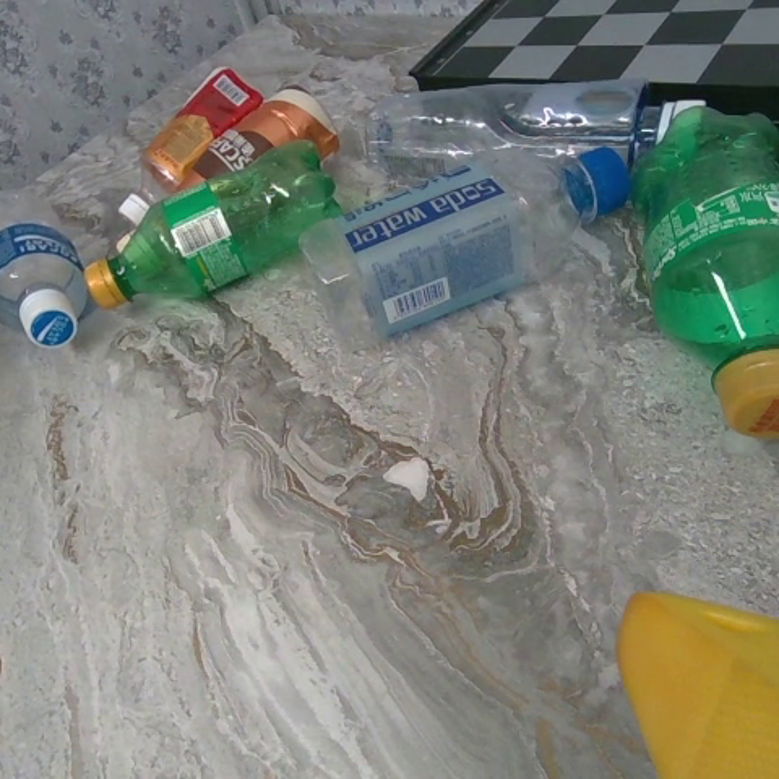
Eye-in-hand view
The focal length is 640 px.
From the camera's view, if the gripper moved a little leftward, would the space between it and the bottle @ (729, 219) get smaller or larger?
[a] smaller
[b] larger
b
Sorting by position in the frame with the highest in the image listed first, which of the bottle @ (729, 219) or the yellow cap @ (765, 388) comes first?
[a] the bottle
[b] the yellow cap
a
